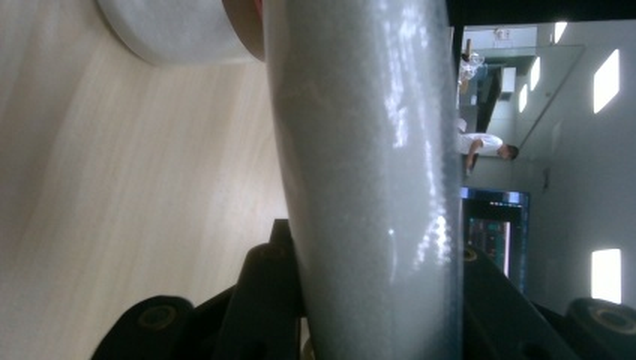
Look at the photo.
For this image, is the camera closer to the spot at pixel column 330, row 315 or not, when compared with the spot at pixel column 623, row 180? Format: JSON
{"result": true}
whats closer to the camera the spot at pixel column 44, row 248 or the spot at pixel column 210, row 273
Format: JSON
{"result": "spot at pixel column 44, row 248"}
how about the spot at pixel column 228, row 101, is it farther than 5.1 in from the camera
Format: JSON
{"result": true}
Estimate the distance that separates the spot at pixel column 210, row 273 and the spot at pixel column 290, row 317. Use inches. Format: JSON
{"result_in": 9.6}
Is it the case that the spot at pixel column 531, row 185 lies farther from the camera than the spot at pixel column 290, row 317? Format: JSON
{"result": true}
Measure how far the spot at pixel column 228, row 101 and the spot at pixel column 623, row 180 are from each other. Use inches. Format: JSON
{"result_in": 145.1}
